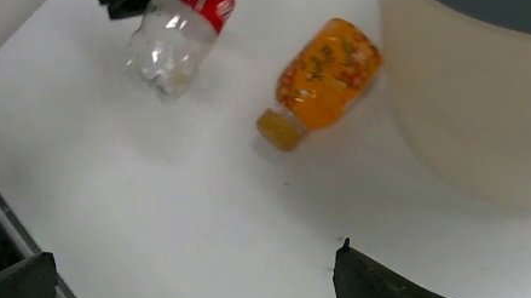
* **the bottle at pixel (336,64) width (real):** 6 centimetres.
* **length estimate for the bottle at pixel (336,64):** 12 centimetres.
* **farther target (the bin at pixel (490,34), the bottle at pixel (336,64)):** The bottle.
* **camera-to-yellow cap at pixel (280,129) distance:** 42 centimetres.
